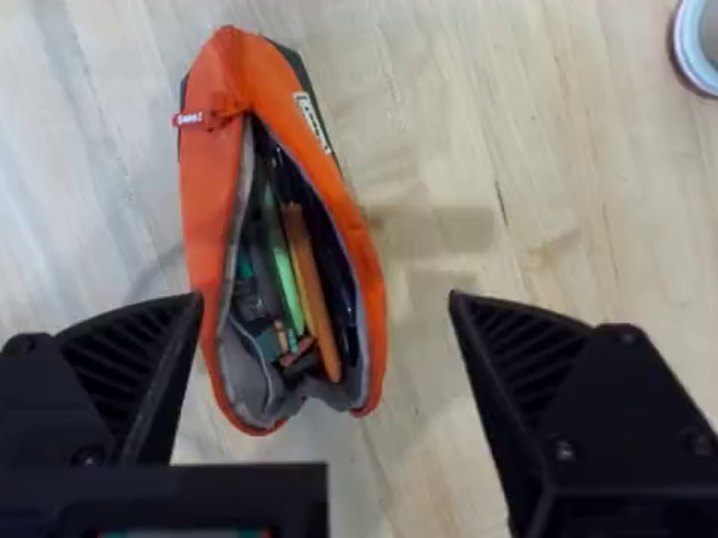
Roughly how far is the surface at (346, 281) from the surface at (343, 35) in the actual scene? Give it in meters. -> That's roughly 0.157 meters.
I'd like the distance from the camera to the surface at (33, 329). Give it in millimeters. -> Roughly 347 millimeters from the viewpoint.
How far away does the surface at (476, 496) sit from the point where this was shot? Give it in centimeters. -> I'd say 39.9 centimeters.
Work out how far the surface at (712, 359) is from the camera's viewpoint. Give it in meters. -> Roughly 0.403 meters.
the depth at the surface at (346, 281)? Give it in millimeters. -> Around 319 millimeters.
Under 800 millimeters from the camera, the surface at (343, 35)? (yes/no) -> yes
